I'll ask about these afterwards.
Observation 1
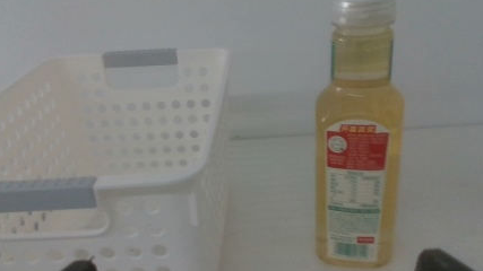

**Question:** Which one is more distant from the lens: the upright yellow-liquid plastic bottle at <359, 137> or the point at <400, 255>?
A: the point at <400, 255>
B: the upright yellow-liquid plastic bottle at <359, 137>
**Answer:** A

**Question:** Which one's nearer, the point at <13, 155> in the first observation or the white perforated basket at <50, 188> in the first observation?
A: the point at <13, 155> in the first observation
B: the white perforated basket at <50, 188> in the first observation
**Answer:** B

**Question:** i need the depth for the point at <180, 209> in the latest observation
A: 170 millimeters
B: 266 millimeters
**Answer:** B

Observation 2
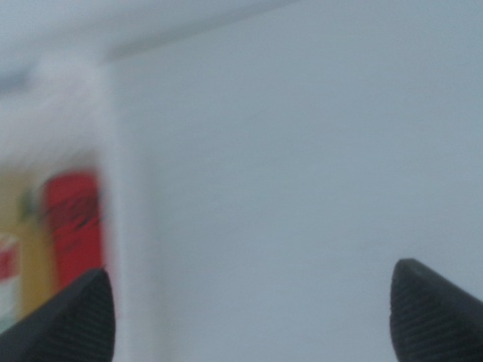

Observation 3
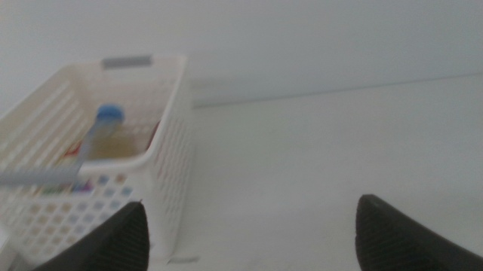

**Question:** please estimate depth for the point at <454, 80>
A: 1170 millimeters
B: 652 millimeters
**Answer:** B

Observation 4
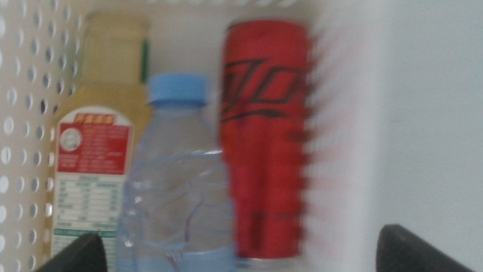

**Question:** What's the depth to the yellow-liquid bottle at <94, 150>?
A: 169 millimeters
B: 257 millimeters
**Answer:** B

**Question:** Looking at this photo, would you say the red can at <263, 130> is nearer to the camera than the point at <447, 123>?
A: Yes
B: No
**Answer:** A

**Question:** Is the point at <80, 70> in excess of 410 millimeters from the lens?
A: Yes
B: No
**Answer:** B

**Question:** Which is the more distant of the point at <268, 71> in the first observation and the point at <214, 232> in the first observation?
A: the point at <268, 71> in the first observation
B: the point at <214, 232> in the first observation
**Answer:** A

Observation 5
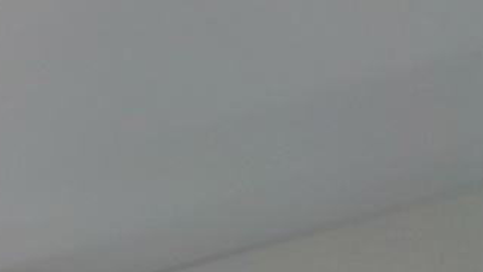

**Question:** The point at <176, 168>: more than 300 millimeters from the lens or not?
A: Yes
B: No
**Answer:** A

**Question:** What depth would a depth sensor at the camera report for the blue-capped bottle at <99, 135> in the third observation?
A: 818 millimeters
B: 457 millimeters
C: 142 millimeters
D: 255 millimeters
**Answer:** B

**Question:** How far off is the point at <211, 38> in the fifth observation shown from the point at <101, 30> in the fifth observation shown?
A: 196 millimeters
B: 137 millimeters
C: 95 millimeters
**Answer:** C

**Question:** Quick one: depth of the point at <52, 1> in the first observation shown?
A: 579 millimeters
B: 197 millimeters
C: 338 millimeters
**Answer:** A

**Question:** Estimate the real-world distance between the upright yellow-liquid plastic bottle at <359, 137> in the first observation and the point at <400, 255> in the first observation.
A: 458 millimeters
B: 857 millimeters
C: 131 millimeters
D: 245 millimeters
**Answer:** C

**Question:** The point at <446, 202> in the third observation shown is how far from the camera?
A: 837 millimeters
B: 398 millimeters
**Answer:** B

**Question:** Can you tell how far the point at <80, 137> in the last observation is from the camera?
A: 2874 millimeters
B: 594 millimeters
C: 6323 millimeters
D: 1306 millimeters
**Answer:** B

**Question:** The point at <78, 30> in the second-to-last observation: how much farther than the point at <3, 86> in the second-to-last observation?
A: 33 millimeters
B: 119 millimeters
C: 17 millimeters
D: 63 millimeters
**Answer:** D

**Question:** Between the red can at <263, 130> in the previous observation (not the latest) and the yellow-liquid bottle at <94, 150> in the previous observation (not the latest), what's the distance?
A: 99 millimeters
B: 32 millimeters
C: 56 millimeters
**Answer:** A

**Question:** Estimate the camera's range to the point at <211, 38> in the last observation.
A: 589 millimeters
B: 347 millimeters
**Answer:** A

